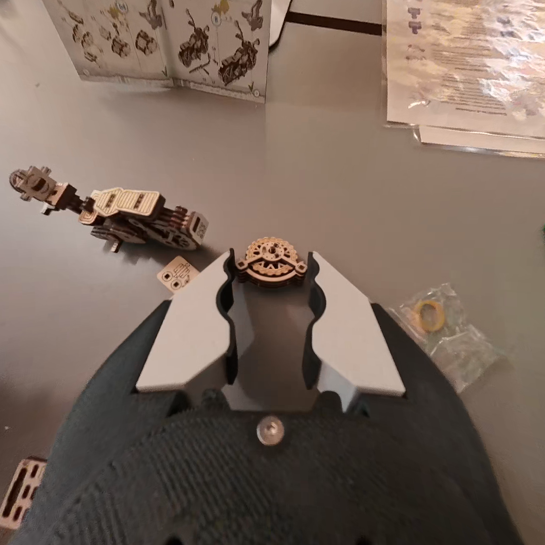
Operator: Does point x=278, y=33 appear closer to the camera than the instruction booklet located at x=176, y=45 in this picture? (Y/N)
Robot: N
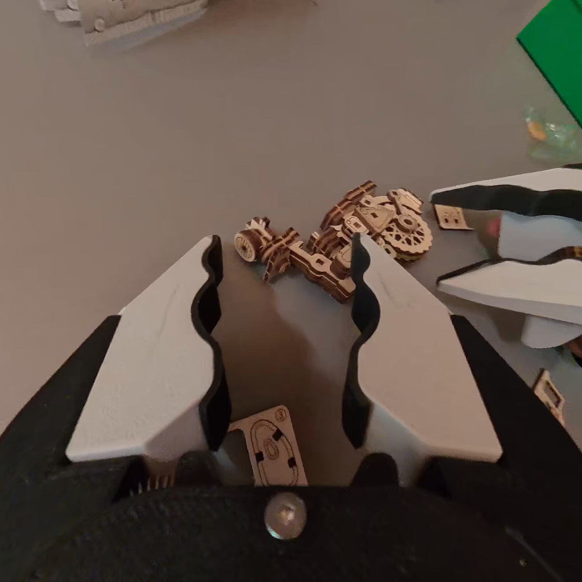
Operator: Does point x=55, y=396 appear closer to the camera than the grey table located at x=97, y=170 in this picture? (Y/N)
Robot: Y
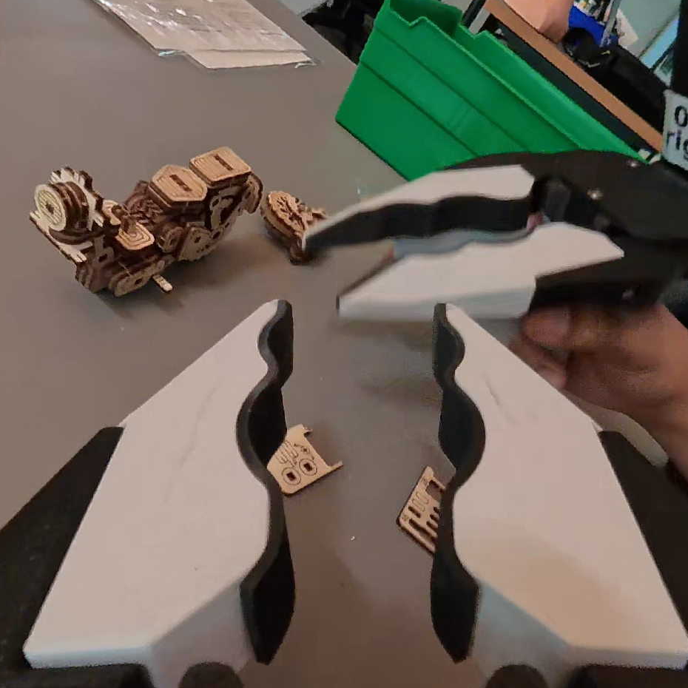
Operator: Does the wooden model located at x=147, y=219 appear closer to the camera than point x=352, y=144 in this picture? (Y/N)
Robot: Y
